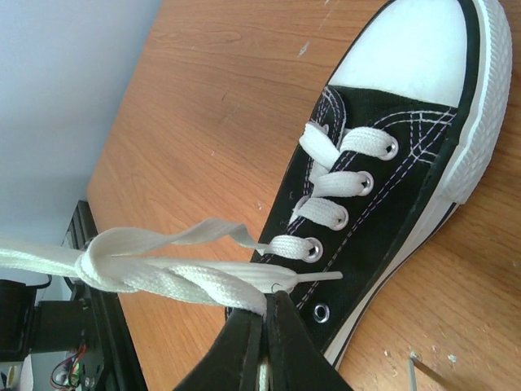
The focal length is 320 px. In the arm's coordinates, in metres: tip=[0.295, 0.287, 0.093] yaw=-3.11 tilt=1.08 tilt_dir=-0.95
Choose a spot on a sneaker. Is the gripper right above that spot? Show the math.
Sneaker: pixel (393, 152)
Spot straight below the gripper: (393, 314)
Gap right in the picture: about 0.029 m
Gap up in the picture: about 0.059 m
Picture right, in the arm's axes = (cos(yaw), sin(yaw)) = (cos(-3.11), sin(-3.11)) = (-1.000, -0.032)
Picture up, in the arm's axes = (-sin(yaw), cos(yaw)) = (0.032, -1.000)
Move = gap right * picture right + gap up * picture up = 0.029 * (-1.000, -0.032) + 0.059 * (0.032, -1.000) = (-0.027, -0.060) m
Target = tip + move = (0.295, 0.287) + (-0.027, -0.060) = (0.268, 0.227) m
Length of the move = sqrt((-0.027)^2 + (-0.060)^2) = 0.066 m
Lined up (within 0.02 m)? 0.066 >= 0.02, so no
